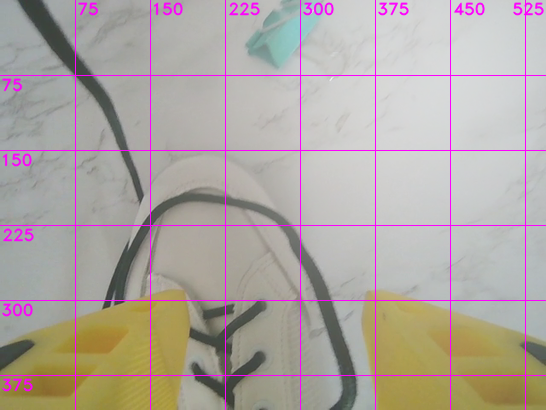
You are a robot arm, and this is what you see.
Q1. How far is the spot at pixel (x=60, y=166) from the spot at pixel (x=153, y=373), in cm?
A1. 17.9 cm

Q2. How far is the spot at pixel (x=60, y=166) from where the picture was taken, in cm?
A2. 20.3 cm

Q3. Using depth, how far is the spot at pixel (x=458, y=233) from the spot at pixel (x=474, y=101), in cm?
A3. 8.5 cm

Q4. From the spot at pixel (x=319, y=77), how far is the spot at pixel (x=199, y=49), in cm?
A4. 8.0 cm

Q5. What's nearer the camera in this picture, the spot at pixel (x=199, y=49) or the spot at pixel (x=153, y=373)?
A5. the spot at pixel (x=153, y=373)

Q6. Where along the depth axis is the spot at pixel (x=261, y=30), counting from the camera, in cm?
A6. 20.9 cm

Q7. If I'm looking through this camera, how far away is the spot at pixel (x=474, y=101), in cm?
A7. 20.8 cm

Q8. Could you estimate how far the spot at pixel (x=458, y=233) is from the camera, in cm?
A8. 19.3 cm

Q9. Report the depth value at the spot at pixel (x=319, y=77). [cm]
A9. 21.1 cm

